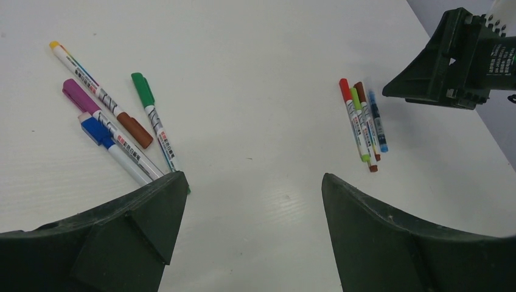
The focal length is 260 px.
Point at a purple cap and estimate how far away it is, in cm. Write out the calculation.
Pixel: (80, 97)
Endpoints: (64, 81), (93, 113)
Size in pixels = √((93 - 64)² + (113 - 81)²) = 43 px
Actual size ≈ 4.0 cm
Depth = focal length × actual size / size in pixels = 260 × 4.0 / 43 = 24.2 cm
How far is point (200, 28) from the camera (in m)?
0.35
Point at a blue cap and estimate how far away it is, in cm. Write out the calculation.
Pixel: (94, 129)
Endpoints: (80, 114), (111, 145)
Size in pixels = √((111 - 80)² + (145 - 114)²) = 44 px
Actual size ≈ 3.9 cm
Depth = focal length × actual size / size in pixels = 260 × 3.9 / 44 = 23.0 cm
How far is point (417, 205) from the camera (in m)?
0.38
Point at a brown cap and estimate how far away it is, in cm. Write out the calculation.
Pixel: (129, 123)
Endpoints: (119, 113), (149, 144)
Size in pixels = √((149 - 119)² + (144 - 113)²) = 43 px
Actual size ≈ 4.1 cm
Depth = focal length × actual size / size in pixels = 260 × 4.1 / 43 = 24.8 cm
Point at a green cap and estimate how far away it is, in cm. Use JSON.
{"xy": [139, 79], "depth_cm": 27.6}
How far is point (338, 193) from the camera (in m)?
0.12
